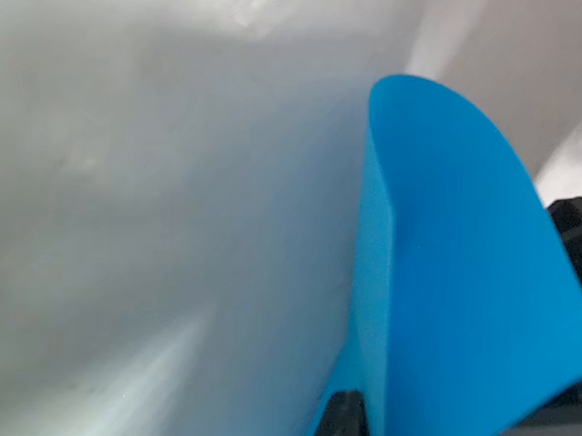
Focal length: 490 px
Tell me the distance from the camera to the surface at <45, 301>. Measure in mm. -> 73
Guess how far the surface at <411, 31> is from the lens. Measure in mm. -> 82
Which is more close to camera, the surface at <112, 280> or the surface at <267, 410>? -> surface at <112, 280>
